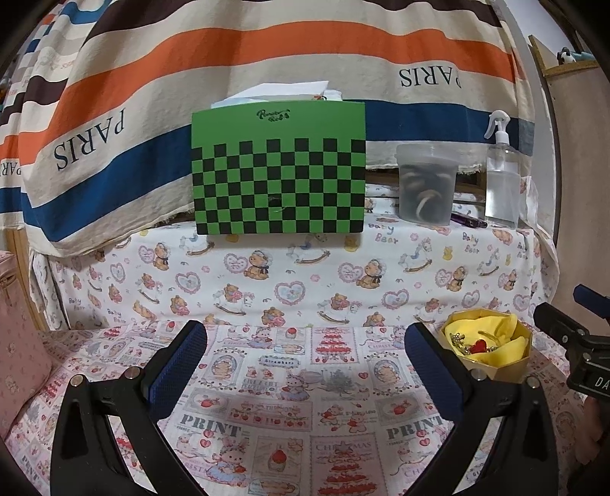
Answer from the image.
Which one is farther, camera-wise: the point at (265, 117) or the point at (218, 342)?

the point at (218, 342)

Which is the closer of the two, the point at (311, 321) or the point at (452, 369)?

the point at (452, 369)

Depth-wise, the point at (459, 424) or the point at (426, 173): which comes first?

the point at (459, 424)

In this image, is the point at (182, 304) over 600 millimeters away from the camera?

no

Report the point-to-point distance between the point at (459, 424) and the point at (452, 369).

23 millimeters

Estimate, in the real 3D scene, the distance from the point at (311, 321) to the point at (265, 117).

243 millimeters

